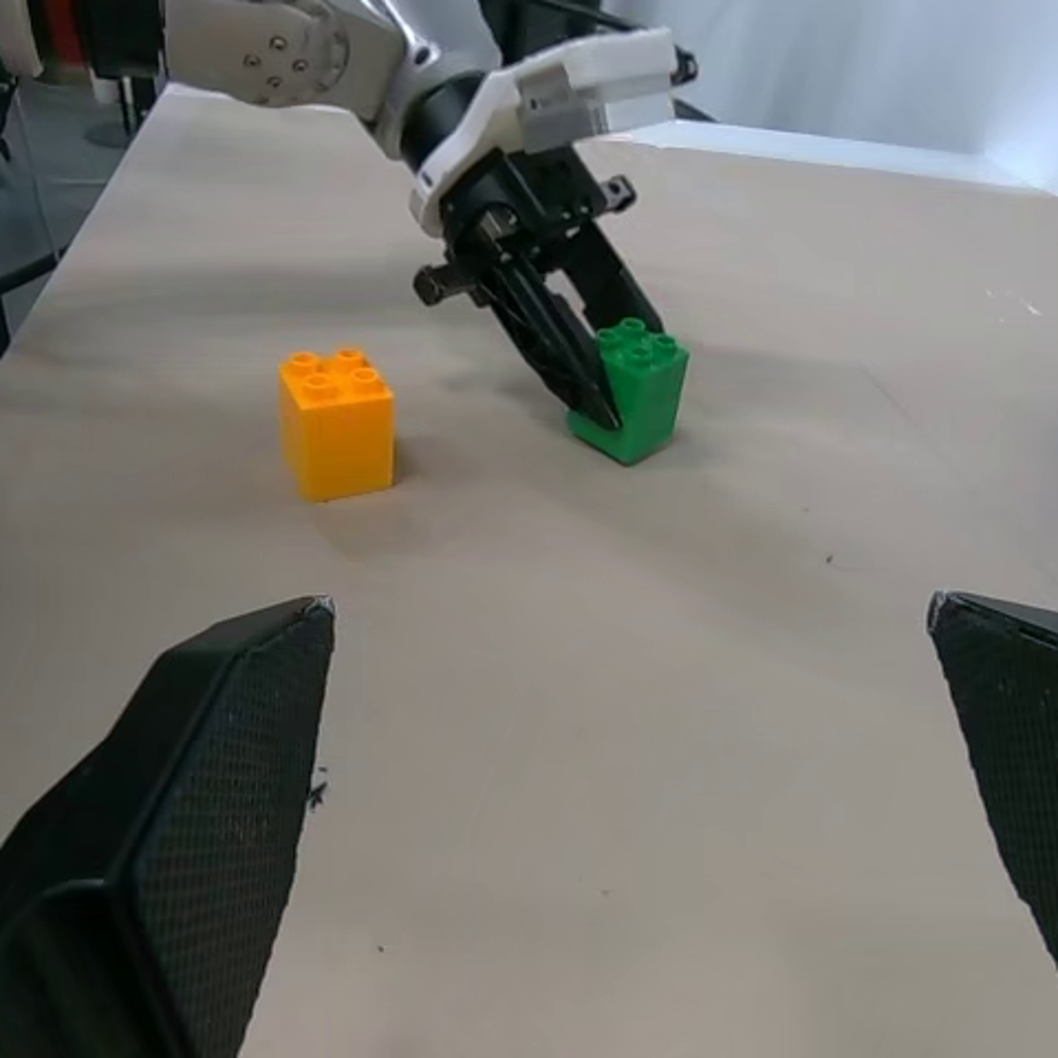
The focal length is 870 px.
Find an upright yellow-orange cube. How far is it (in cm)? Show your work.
Location: (336, 422)
Opposite edges: (332, 354), (343, 497)
Size in the image = sqrt((343 - 332)^2 + (497 - 354)^2) = 143 px
Physical size ≈ 4.9 cm
Distance from the camera = focal length * physical size / size in the image = 870 * 4.9 / 143 = 29.8 cm
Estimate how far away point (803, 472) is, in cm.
36.0
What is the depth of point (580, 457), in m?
0.339
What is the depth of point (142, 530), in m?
0.270
